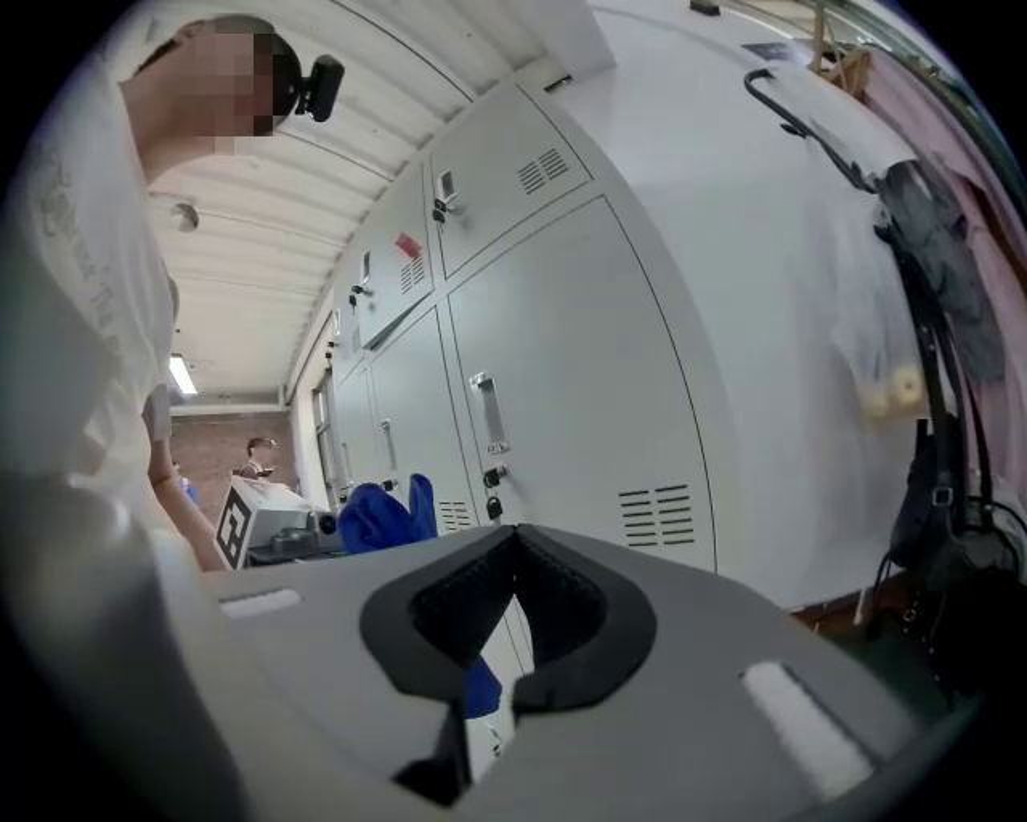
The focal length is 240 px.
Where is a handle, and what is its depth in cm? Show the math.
Position in the image: (483, 384)
Opposite edges: (479, 373), (500, 452)
Apparent size = √((500 - 479)² + (452 - 373)²) = 82 px
Actual size ≈ 11.0 cm
Depth = focal length × actual size / apparent size = 240 × 11.0 / 82 = 32.2 cm
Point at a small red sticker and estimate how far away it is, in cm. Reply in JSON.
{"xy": [405, 241], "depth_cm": 43.0}
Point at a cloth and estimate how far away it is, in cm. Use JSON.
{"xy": [376, 520], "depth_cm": 12.9}
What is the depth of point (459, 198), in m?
0.346
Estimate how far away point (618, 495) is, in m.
0.226
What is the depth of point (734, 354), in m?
0.164
